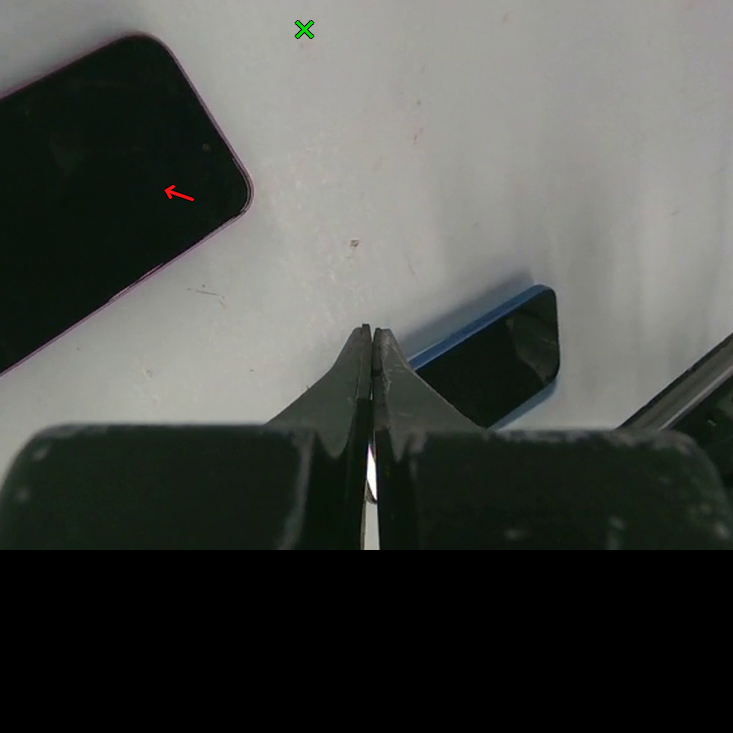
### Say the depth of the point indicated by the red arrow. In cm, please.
18.4 centimeters.

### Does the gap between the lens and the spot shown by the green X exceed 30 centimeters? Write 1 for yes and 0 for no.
0

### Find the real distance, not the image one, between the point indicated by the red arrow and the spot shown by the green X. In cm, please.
8.4 centimeters.

